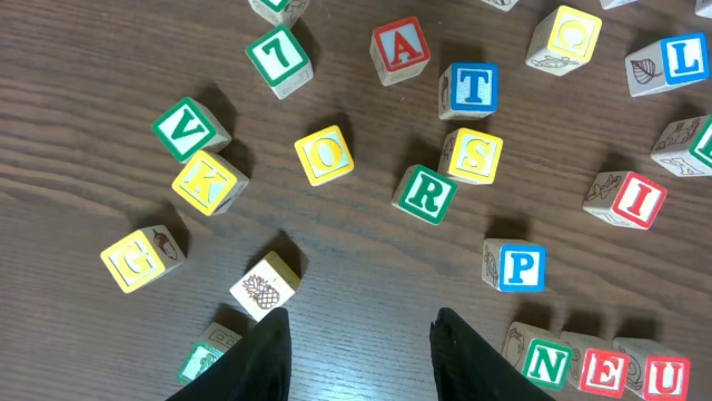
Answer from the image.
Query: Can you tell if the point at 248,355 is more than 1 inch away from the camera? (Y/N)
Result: Y
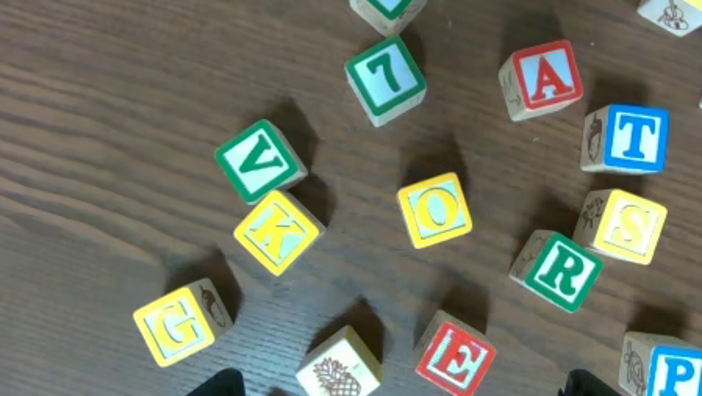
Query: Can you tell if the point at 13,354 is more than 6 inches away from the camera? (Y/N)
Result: Y
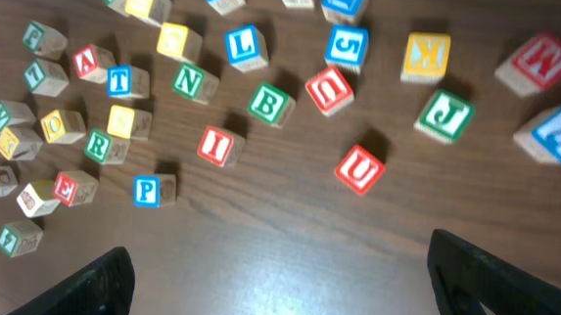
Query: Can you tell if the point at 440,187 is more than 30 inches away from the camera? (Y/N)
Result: N
